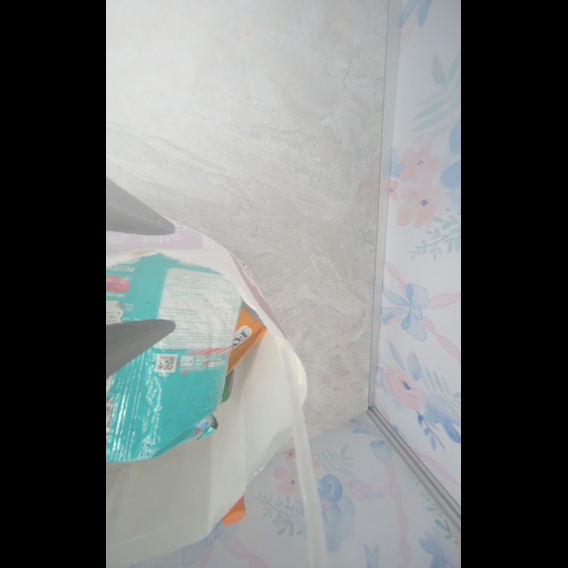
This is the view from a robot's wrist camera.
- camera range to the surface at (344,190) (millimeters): 365
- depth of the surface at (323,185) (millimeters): 348
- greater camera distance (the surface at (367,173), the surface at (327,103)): surface at (367,173)
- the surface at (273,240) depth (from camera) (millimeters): 356
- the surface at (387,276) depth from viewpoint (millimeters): 498
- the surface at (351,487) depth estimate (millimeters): 601
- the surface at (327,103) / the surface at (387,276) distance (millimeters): 373
